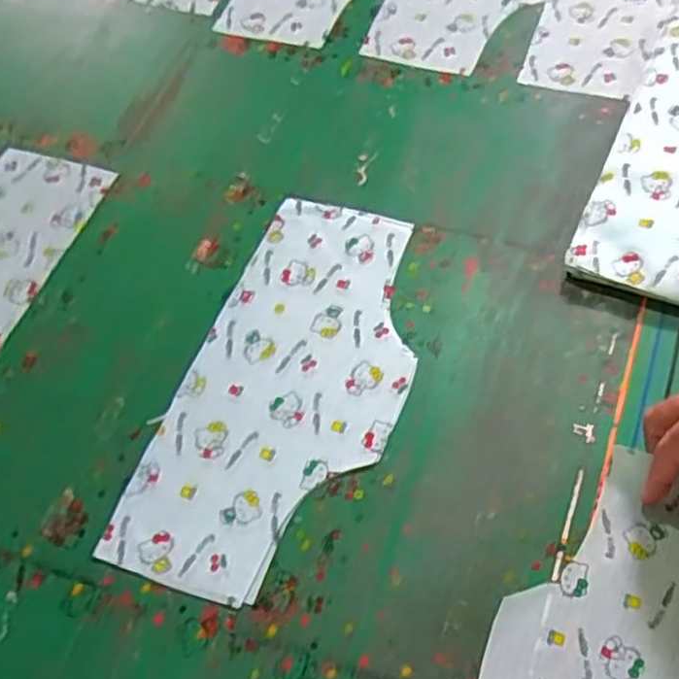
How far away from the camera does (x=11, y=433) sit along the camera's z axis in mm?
647

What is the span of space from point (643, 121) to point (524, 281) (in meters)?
0.193

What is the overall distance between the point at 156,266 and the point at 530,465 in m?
0.373

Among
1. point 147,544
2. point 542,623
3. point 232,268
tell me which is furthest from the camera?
point 232,268

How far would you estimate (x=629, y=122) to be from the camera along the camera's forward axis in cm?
62.2

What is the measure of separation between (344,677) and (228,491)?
0.524ft

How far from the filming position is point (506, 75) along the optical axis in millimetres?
704

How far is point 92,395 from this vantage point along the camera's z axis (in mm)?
644

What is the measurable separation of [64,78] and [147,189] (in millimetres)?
199

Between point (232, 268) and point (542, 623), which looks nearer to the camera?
point (542, 623)

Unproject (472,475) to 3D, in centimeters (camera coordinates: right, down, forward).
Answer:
(10.0, 9.9, 51.8)

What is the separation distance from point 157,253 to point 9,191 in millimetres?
179

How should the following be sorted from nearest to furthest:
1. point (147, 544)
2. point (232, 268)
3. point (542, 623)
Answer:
point (542, 623) → point (147, 544) → point (232, 268)

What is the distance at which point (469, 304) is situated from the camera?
1.938ft

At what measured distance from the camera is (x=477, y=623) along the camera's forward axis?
0.471 metres

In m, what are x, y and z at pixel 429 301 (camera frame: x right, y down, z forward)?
(0.080, -0.031, 0.602)

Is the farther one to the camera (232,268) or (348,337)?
(232,268)

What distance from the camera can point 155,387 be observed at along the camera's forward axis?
633 mm

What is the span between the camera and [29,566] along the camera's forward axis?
1.925ft

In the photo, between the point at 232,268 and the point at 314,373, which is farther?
the point at 232,268

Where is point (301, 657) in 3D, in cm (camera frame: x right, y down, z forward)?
(-1.9, 21.1, 49.5)

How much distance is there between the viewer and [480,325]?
57.9 centimetres

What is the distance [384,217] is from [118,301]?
0.767ft
